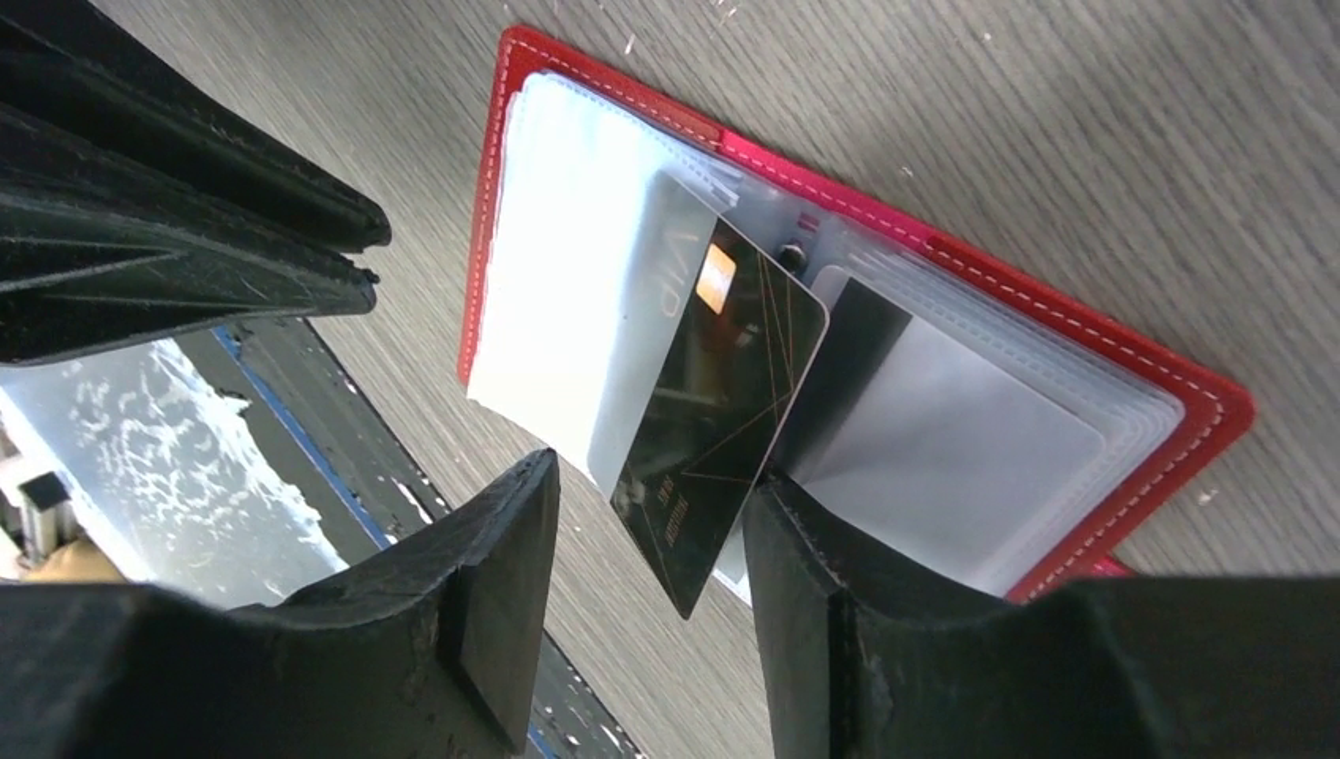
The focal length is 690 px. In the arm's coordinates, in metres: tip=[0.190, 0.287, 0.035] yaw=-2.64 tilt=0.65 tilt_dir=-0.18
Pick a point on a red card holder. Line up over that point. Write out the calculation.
Red card holder: at (1215, 402)
Going straight down, the gripper lands at: (655, 463)
Error right in the picture ≈ 0.094 m
Error up in the picture ≈ 0.032 m
Picture right, in the arm's axes = (cos(yaw), sin(yaw)) = (cos(-2.64), sin(-2.64)) = (-0.877, -0.481)
Picture up, in the arm's axes = (-sin(yaw), cos(yaw)) = (0.481, -0.877)
Move = error right * picture right + error up * picture up = 0.094 * (-0.877, -0.481) + 0.032 * (0.481, -0.877) = (-0.067, -0.073) m
Goal = tip + move = (0.190, 0.287) + (-0.067, -0.073) = (0.123, 0.214) m
Length of the move = sqrt((-0.067)^2 + (-0.073)^2) = 0.099 m
Already lined up (within 0.02 m)? 0.099 >= 0.02, so no
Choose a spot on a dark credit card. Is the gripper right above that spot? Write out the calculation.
Dark credit card: at (756, 320)
Going straight down, the gripper lands at: (655, 463)
Error right in the picture ≈ 0.021 m
Error up in the picture ≈ 0.039 m
Picture right, in the arm's axes = (cos(yaw), sin(yaw)) = (cos(-2.64), sin(-2.64)) = (-0.877, -0.481)
Picture up, in the arm's axes = (-sin(yaw), cos(yaw)) = (0.481, -0.877)
Move = error right * picture right + error up * picture up = 0.021 * (-0.877, -0.481) + 0.039 * (0.481, -0.877) = (0.000, -0.044) m
Goal = tip + move = (0.190, 0.287) + (0.000, -0.044) = (0.190, 0.243) m
Length of the move = sqrt(0.000^2 + (-0.044)^2) = 0.044 m
Lined up (within 0.02 m)? 0.044 >= 0.02, so no
